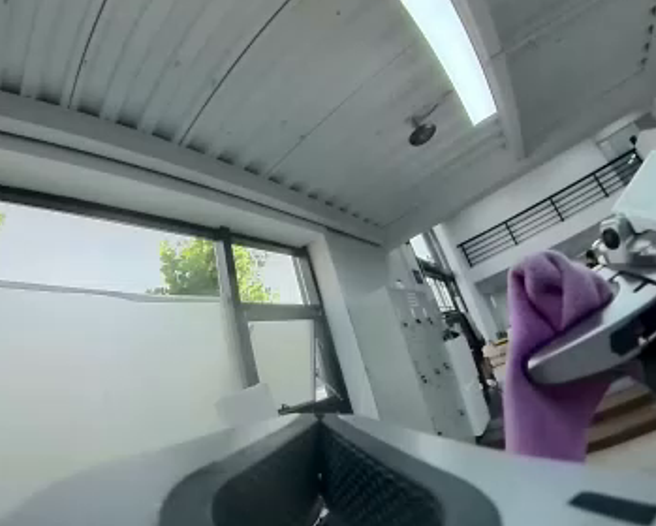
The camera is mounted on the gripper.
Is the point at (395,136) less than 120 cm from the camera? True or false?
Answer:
false
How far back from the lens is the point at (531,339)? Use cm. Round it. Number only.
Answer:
16
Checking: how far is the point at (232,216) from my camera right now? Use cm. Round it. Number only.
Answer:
210
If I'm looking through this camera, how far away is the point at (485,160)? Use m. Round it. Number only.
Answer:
2.89
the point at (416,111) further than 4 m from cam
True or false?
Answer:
false
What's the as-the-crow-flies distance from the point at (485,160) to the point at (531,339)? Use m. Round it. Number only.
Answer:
3.41
